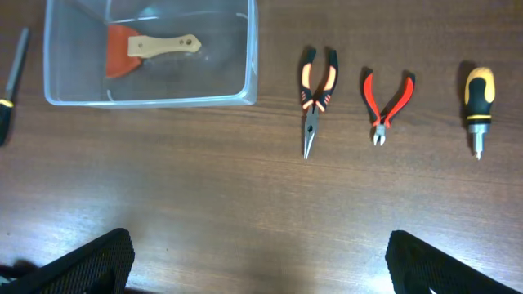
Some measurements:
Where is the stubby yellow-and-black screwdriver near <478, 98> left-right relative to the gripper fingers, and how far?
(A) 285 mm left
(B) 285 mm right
(B) 285 mm right

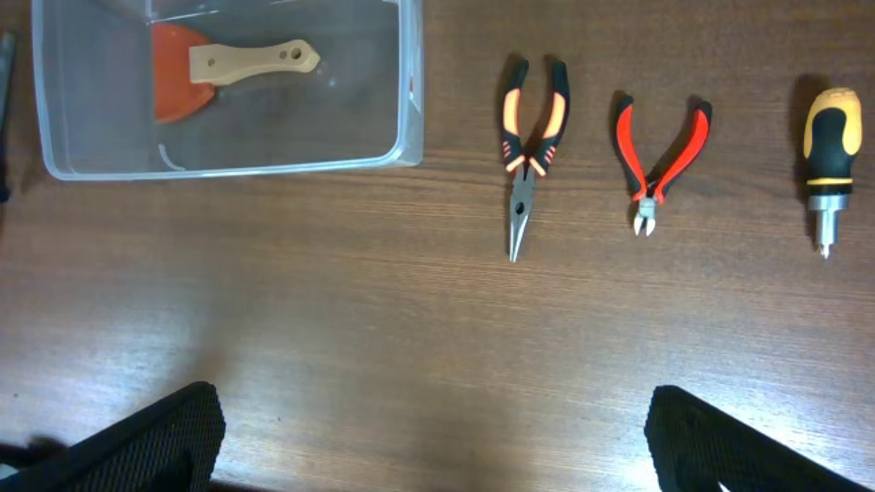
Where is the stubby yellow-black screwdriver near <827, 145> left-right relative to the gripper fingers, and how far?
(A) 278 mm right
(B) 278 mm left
(A) 278 mm right

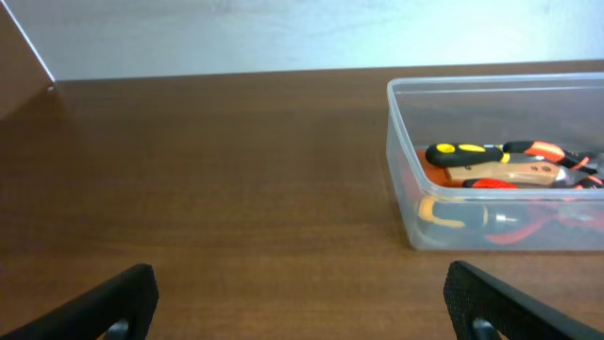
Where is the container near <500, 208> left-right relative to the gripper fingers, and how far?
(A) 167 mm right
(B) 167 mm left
(A) 167 mm right

